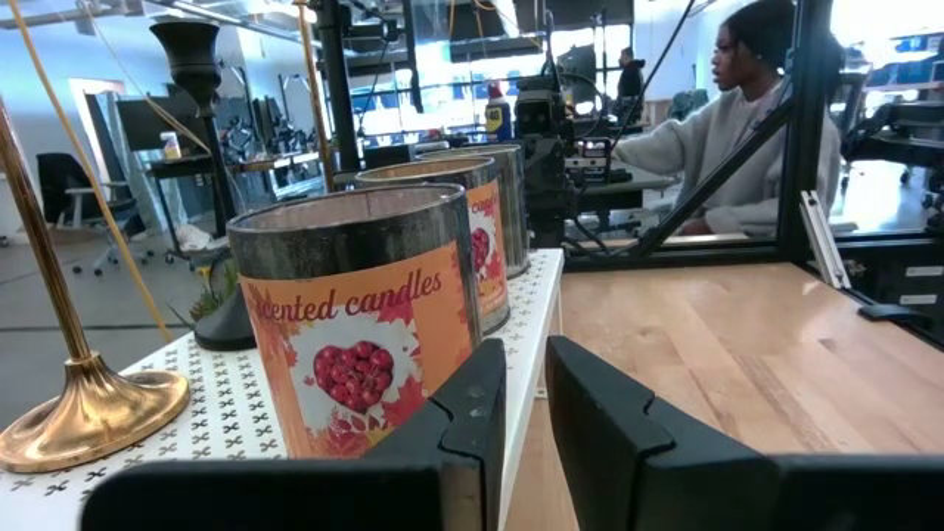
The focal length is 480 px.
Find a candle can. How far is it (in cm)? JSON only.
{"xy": [359, 278], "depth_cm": 12.1}
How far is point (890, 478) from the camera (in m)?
0.035
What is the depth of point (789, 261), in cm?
71.0
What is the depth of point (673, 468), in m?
0.051
